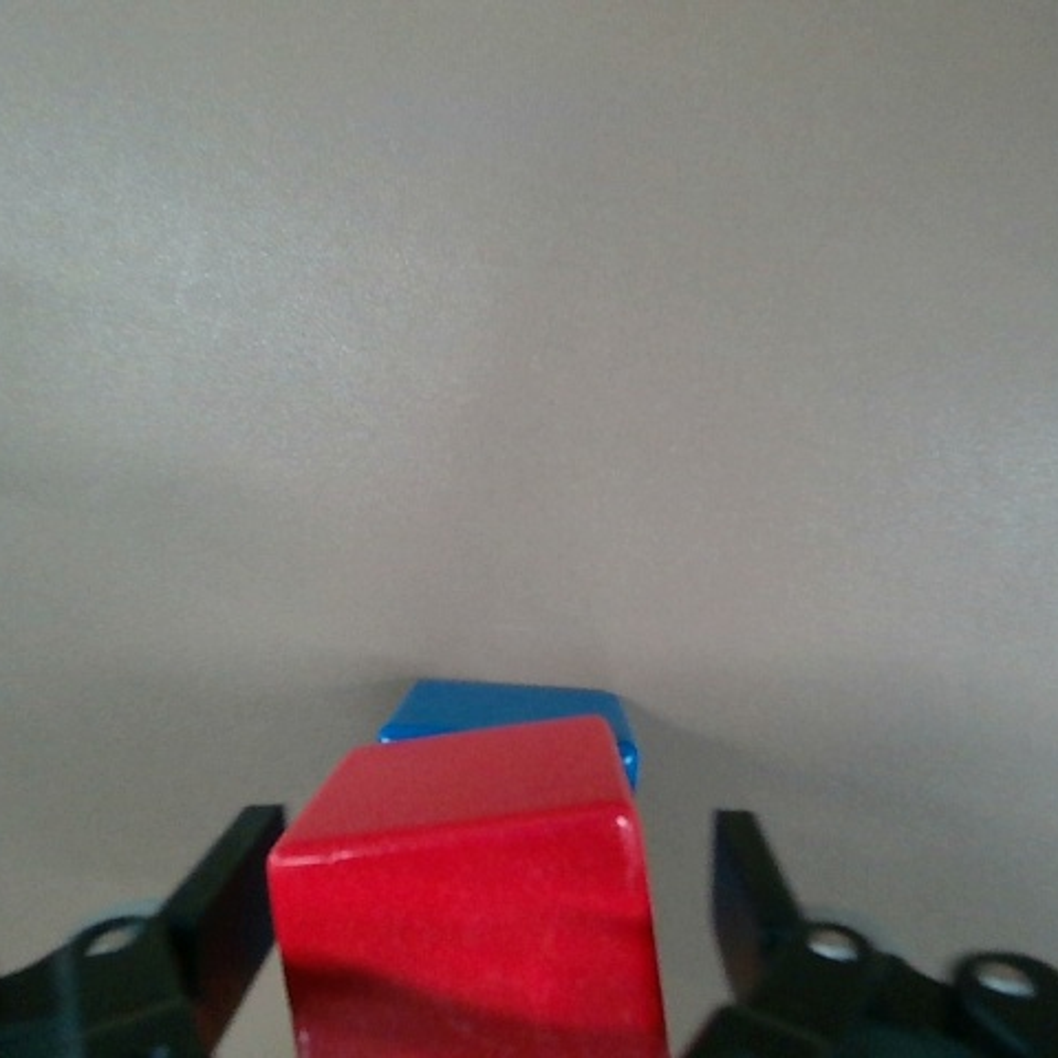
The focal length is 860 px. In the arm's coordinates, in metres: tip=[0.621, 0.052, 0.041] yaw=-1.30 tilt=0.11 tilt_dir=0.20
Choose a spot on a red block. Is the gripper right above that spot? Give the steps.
Red block: pixel (457, 882)
Spot straight below the gripper: (507, 843)
Offset right in the image: about -0.004 m
Offset up in the image: about 0.013 m, ignoring height (the point only appears below the landing spot because of the viewpoint)
Image right, in the arm's axes = (cos(yaw), sin(yaw)) = (cos(-1.30), sin(-1.30)) = (0.267, -0.964)
Image up, in the arm's axes = (-sin(yaw), cos(yaw)) = (0.964, 0.267)
Move = offset right * image right + offset up * image up = -0.004 * (0.267, -0.964) + 0.013 * (0.964, 0.267) = (0.011, 0.007) m
Target = tip + move = (0.621, 0.052) + (0.011, 0.007) = (0.632, 0.059) m
Distance to move = sqrt(0.011^2 + 0.007^2) = 0.013 m
Lined up (within 0.02 m)? 0.013 < 0.02, so yes
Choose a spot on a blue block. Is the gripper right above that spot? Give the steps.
Blue block: pixel (441, 706)
Spot straight below the gripper: (507, 843)
Offset right in the image: about -0.015 m
Offset up in the image: about 0.021 m
Image right, in the arm's axes = (cos(yaw), sin(yaw)) = (cos(-1.30), sin(-1.30)) = (0.267, -0.964)
Image up, in the arm's axes = (-sin(yaw), cos(yaw)) = (0.964, 0.267)
Move = offset right * image right + offset up * image up = -0.015 * (0.267, -0.964) + 0.021 * (0.964, 0.267) = (0.016, 0.020) m
Target = tip + move = (0.621, 0.052) + (0.016, 0.020) = (0.637, 0.072) m
Distance to move = sqrt(0.016^2 + 0.020^2) = 0.026 m
Lined up (within 0.02 m)? 0.026 >= 0.02, so no
